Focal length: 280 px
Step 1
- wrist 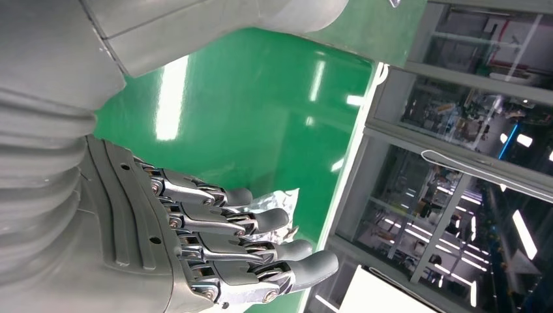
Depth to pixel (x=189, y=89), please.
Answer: 25.8 cm
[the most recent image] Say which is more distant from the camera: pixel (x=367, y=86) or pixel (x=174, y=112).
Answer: pixel (x=367, y=86)
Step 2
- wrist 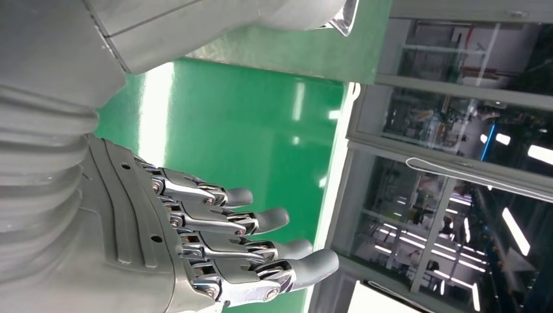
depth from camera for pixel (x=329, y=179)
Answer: 79.6 cm
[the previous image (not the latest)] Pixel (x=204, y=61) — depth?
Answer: 25.9 cm
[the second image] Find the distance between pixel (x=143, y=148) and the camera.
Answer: 24.9 cm
